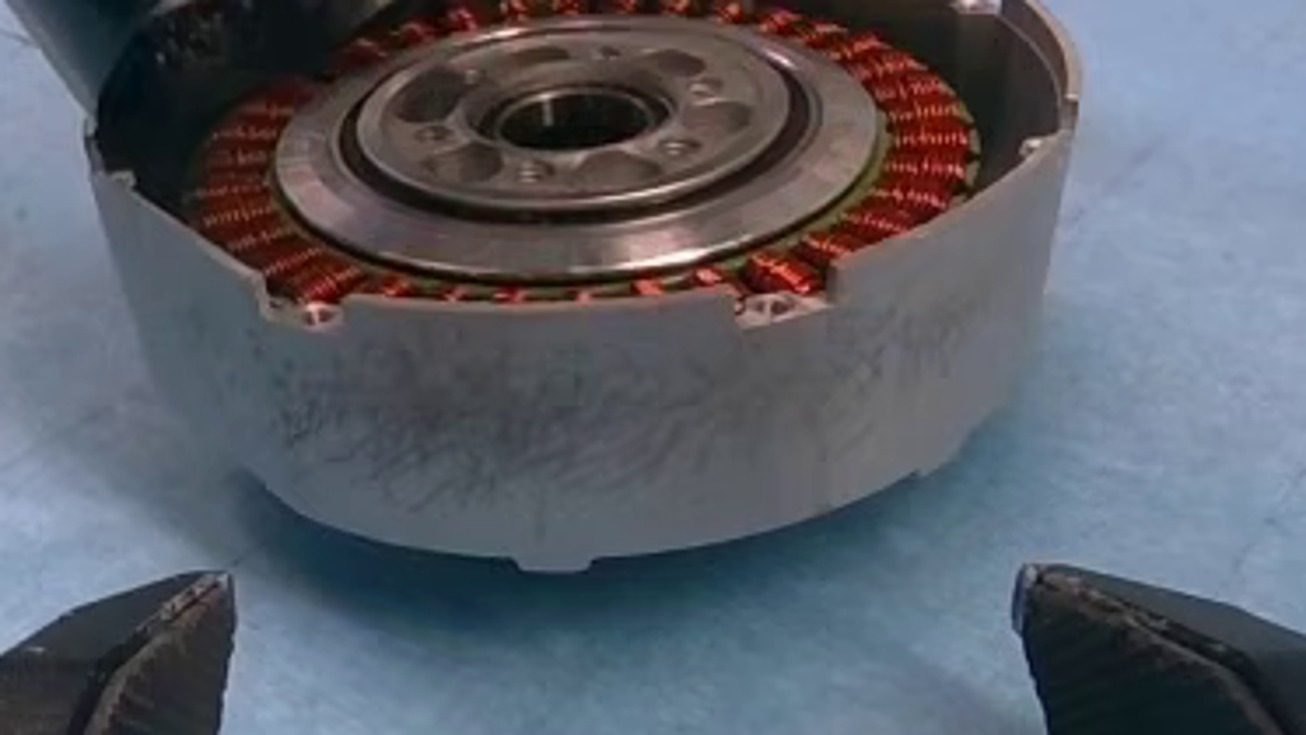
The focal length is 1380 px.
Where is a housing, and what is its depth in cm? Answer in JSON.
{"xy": [579, 320], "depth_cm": 9.9}
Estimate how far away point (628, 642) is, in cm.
12.5
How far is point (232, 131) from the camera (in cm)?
14.8
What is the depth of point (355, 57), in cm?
15.5
